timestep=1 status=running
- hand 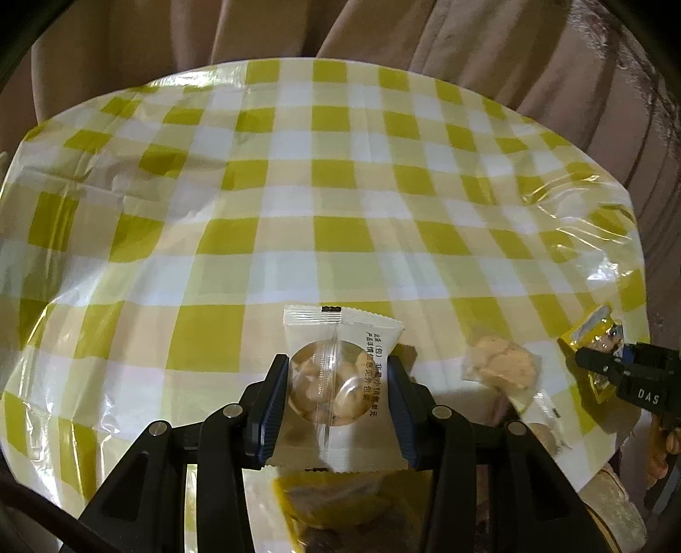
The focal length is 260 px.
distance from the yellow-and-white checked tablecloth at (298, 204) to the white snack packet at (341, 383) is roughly 21.9 cm
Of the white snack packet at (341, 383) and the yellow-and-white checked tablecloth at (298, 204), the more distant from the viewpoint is the yellow-and-white checked tablecloth.
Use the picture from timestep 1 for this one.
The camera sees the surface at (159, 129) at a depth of 23.8 cm.
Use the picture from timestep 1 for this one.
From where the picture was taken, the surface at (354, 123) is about 32.9 cm away.
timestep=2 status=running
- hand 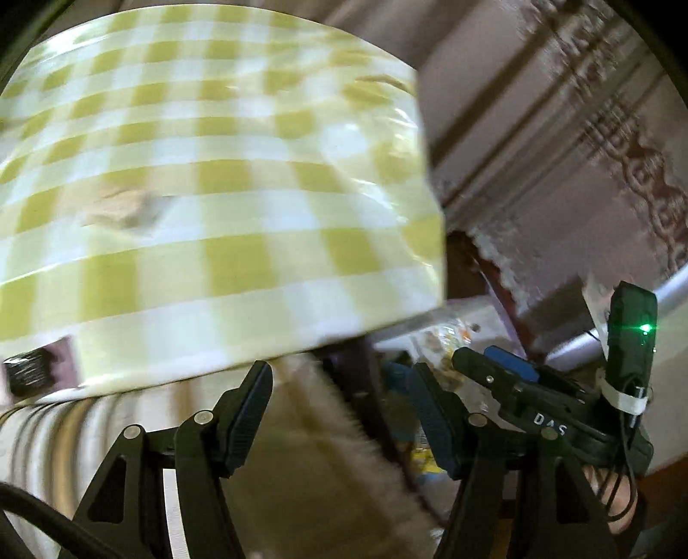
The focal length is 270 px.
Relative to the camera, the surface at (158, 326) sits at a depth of 15.2 cm.
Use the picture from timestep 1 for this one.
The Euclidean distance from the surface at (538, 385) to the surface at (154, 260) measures 36.7 cm.
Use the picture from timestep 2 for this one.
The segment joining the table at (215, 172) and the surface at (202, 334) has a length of 17.2 cm.
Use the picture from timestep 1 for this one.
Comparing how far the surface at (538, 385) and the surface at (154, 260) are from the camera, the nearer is the surface at (538, 385).
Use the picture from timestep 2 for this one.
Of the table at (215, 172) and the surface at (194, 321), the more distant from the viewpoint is the table at (215, 172).
